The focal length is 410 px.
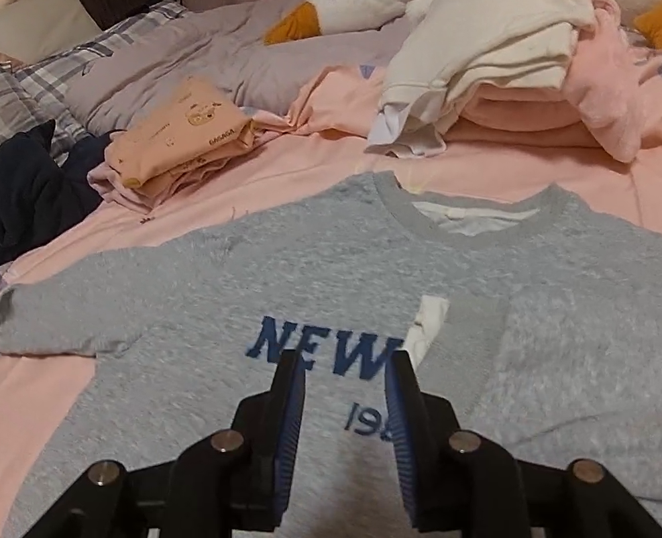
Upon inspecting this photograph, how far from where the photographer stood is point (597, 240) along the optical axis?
244mm

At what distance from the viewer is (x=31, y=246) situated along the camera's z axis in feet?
1.540

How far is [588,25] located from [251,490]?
38.6 cm

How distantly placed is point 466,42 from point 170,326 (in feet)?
1.137

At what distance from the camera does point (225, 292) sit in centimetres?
29.9

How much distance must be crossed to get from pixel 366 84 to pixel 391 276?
0.957 feet

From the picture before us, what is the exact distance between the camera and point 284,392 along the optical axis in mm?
97

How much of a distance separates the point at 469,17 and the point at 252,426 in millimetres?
394

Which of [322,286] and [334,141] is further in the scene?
[334,141]

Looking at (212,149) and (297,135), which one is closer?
(212,149)

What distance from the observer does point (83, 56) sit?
0.790m

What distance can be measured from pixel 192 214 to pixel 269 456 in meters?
0.371

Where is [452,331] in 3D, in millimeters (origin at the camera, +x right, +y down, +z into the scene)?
(66, 34, 216)

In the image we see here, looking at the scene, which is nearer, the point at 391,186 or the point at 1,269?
the point at 391,186

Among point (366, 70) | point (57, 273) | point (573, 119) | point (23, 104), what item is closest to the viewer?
point (573, 119)

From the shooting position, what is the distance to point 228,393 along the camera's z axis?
236mm

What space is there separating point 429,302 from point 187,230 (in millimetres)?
260

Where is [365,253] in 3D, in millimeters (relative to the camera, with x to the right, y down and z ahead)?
(25, -11, 297)

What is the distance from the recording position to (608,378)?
170 mm

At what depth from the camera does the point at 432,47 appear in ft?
1.174

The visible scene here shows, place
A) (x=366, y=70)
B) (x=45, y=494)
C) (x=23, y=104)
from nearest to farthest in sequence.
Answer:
(x=45, y=494), (x=366, y=70), (x=23, y=104)

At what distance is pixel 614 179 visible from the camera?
28.9cm

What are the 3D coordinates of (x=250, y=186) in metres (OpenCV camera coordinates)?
(-0.084, -0.085, 0.419)
